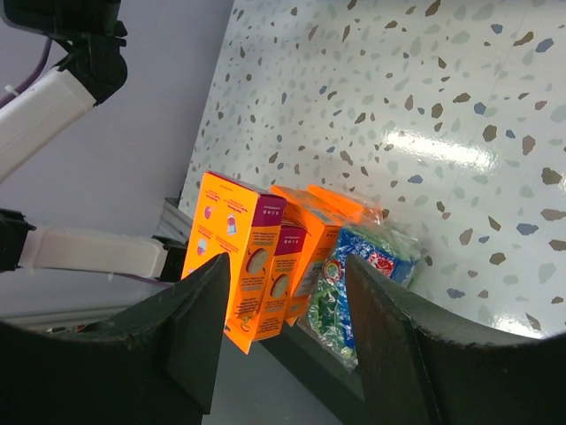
Centering the tool tip on the orange pack seen at (239, 216) calls for a sideways translation of 0.049m to the left.
Depth-wise, along the approach, the orange pack seen at (239, 216) lies in front of the fingers by 0.140m.
